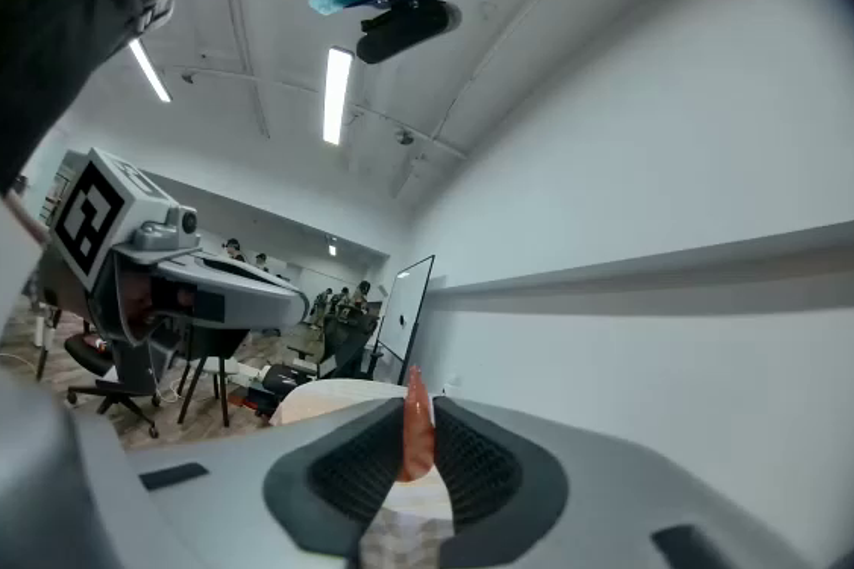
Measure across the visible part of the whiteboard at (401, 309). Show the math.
Real size ≈ 87.0 cm
Endpoints: (389, 350), (415, 264)
Size in pixels = √((415 - 389)² + (350 - 264)²) = 90 px
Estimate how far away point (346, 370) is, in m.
1.993
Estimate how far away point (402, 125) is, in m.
2.048
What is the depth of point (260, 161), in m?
2.989
